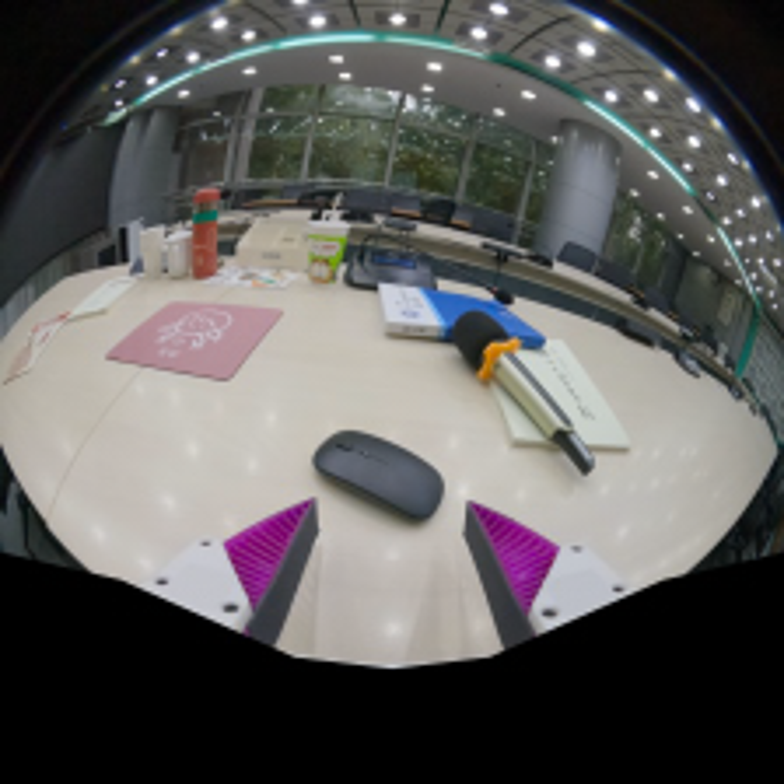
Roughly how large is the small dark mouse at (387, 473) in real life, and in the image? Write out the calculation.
True size ≈ 10.4 cm
Opposite edges: (325, 442), (438, 499)
Apparent size = √((438 − 325)² + (499 − 442)²) = 127 px
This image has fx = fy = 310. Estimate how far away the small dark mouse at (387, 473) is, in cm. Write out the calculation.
Depth = focal length × true size / apparent size = 310 × 10.4 / 127 = 25.4 cm
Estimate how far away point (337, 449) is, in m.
0.25
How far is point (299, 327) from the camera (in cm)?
45.3
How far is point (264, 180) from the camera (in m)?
3.96
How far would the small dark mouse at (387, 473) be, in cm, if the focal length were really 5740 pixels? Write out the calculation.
Depth = focal length × true size / apparent size = 5740 × 10.4 / 127 = 470.0 cm
